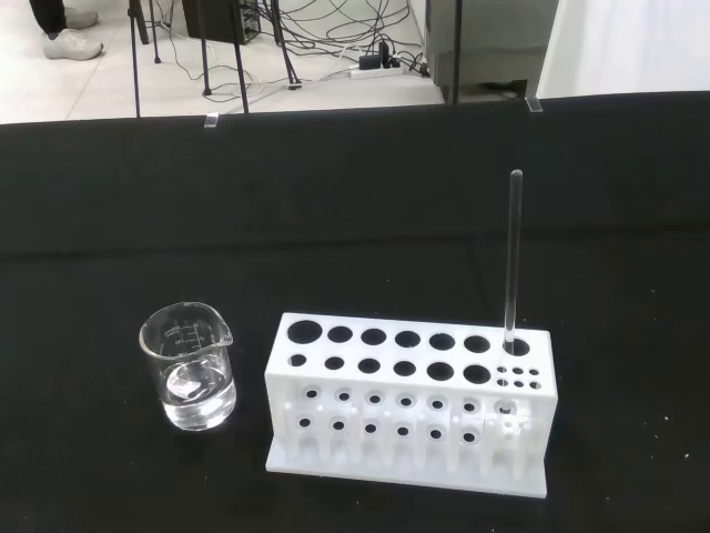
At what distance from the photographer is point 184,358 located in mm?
548

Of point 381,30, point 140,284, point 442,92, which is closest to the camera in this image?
point 140,284

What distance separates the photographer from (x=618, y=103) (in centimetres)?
106.4

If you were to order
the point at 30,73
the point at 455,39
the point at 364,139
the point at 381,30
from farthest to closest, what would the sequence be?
1. the point at 381,30
2. the point at 30,73
3. the point at 455,39
4. the point at 364,139

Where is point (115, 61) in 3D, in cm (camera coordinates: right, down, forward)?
(-115.0, -98.0, 324.7)

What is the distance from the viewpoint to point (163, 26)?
349.2 cm

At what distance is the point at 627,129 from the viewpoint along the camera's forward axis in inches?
39.44

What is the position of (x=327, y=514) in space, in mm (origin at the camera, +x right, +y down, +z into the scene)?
(-24, 197, 543)

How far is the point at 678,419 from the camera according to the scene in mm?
606

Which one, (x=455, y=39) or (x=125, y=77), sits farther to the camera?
(x=125, y=77)

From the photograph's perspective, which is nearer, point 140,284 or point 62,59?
point 140,284

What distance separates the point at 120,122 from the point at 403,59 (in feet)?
7.729

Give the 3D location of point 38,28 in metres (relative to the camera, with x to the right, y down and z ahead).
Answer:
(-1.678, -1.257, 3.588)

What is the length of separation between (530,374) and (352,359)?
14.1 centimetres

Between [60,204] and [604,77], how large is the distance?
129.7 cm

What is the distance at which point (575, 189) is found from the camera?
88.5 cm

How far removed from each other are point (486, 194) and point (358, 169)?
7.11 inches

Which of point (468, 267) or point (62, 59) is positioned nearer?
point (468, 267)

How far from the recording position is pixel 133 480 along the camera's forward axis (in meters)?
0.572

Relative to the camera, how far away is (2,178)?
0.942 metres

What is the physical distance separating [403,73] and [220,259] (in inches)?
98.23

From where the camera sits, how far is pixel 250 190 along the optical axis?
2.969 ft

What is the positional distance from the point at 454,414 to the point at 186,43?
125.88 inches
